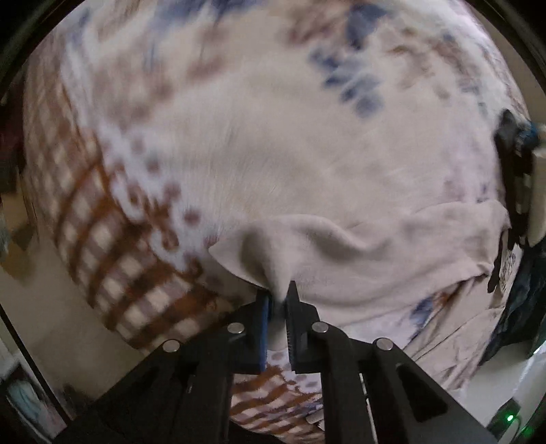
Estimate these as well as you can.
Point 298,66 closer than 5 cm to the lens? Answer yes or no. no
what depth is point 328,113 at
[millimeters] approximately 100 mm
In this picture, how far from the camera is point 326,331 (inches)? approximately 2.8 in
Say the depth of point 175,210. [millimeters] approximately 101 mm
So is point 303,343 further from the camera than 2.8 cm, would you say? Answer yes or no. yes
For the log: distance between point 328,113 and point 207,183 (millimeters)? approximately 76 mm
